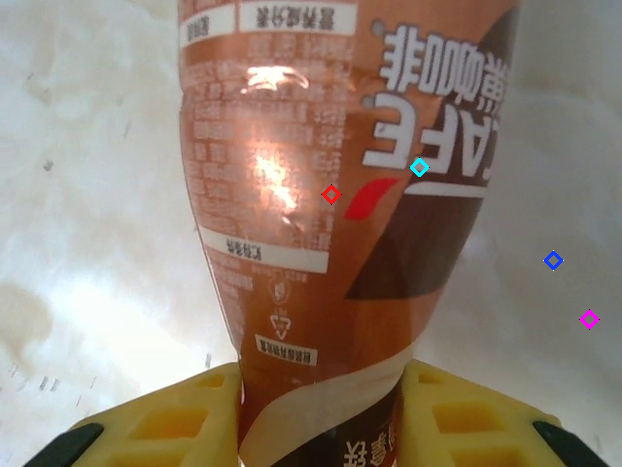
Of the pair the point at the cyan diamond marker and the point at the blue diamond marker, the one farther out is the point at the blue diamond marker.
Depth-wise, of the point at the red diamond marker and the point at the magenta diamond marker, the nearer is the point at the red diamond marker.
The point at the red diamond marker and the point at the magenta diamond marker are 10.1 cm apart.
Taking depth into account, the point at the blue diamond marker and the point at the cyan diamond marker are 8.0 cm apart.
